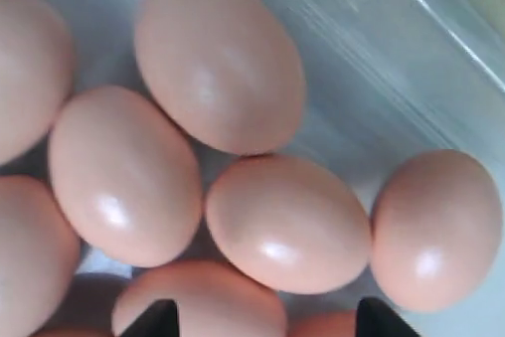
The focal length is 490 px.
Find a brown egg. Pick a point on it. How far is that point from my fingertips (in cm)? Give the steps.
Where the fingertips would meet: at (268, 336), depth ≈ 12.0 cm
Brown egg: at (220, 64), depth ≈ 12.9 cm
Ahead = object depth − fingertip depth = 12.9 − 12.0 = 0.9 cm
Right of the fingertips ≈ -1.3 cm
Down from the fingertips ≈ -6.9 cm
Straight-line distance = √(ahead² + right² + down²) = √(0.9² + (-1.3)² + (-6.9)²) = 7.1 cm
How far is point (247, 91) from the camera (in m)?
0.132
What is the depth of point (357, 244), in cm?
14.9
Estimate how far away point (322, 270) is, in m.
0.147
